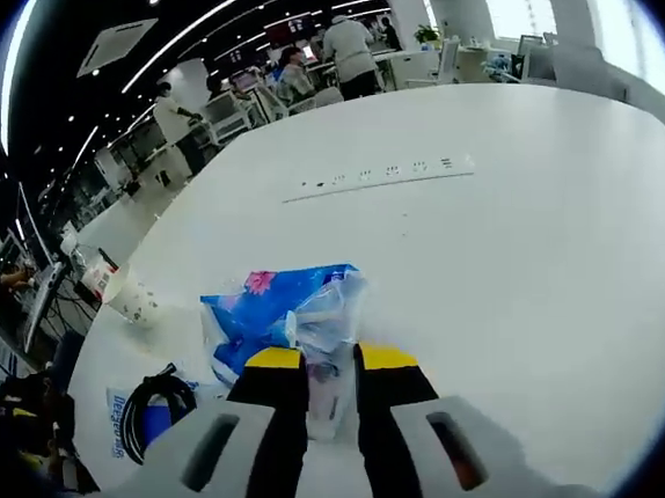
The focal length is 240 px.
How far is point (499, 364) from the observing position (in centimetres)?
13.2

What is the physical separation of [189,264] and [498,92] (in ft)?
2.993

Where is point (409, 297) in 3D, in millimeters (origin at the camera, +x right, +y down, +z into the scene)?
(65, 41, 199)

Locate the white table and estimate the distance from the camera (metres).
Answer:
[511,266], 0.179 metres

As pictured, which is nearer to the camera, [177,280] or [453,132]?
[177,280]

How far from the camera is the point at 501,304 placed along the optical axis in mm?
163

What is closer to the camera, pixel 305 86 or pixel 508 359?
pixel 508 359

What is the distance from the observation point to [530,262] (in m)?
0.173

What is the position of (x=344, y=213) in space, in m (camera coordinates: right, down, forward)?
(0.015, -0.044, 0.305)

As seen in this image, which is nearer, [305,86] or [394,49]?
[305,86]

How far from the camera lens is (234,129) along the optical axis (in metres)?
2.346

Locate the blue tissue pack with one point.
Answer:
(277,313)

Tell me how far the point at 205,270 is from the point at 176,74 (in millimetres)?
5891

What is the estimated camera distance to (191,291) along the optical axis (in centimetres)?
29.4

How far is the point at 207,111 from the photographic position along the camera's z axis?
218.1 cm

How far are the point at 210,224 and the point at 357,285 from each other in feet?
1.240

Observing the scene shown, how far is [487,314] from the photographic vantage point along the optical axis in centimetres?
16.2

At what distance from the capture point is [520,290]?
0.162 m

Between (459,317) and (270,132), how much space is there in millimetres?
781
